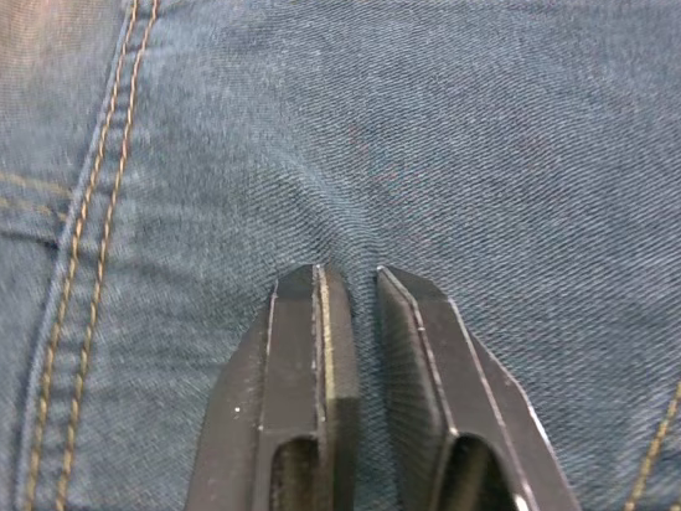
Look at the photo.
**Question:** Measure the point at [145, 185] to the point at [511, 133], straight line.
a. 8.4 cm b. 4.0 cm c. 1.9 cm
**Answer:** a.

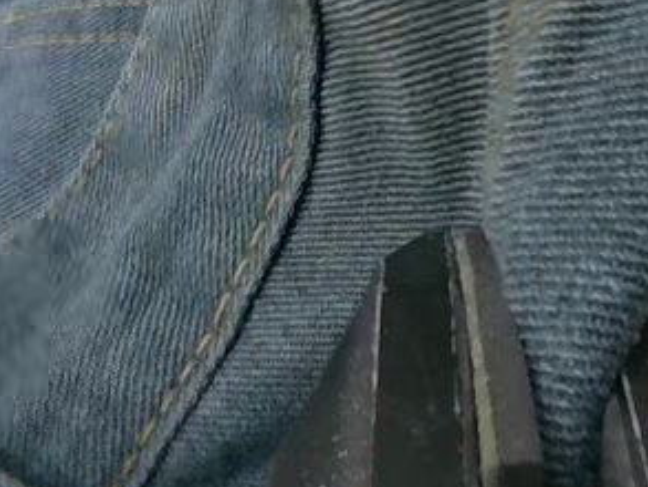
**Question:** Measure the point at [80, 291] to the point at [96, 69], straight line.
a. 4.7 cm b. 3.3 cm
**Answer:** b.

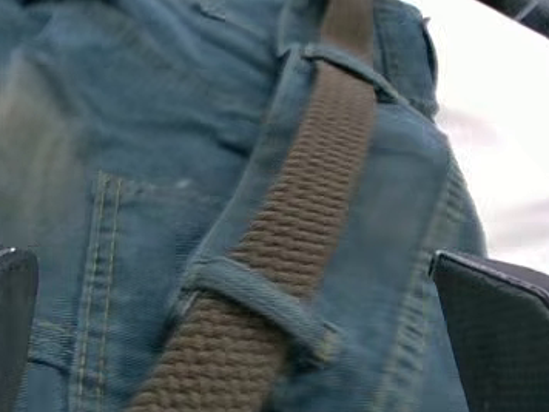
**Question:** Measure the point at [498, 351] to the point at [343, 201], straight line.
a. 17.8 cm b. 12.4 cm c. 25.7 cm
**Answer:** b.

